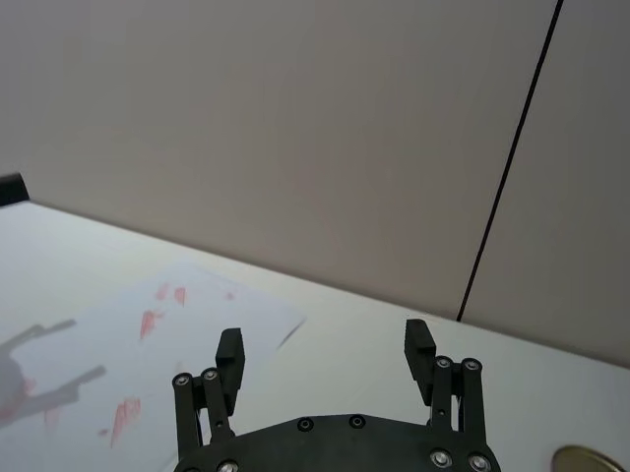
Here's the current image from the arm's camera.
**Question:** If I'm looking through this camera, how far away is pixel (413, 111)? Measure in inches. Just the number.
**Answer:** 16.8

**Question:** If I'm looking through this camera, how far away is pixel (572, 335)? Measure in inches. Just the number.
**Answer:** 18.3

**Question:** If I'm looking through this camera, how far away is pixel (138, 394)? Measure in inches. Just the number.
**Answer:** 13.7

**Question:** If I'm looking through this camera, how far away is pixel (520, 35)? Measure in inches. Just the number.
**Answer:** 14.7

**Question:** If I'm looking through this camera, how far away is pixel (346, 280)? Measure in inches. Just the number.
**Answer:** 20.9

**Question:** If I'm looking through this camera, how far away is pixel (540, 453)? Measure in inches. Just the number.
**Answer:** 13.7

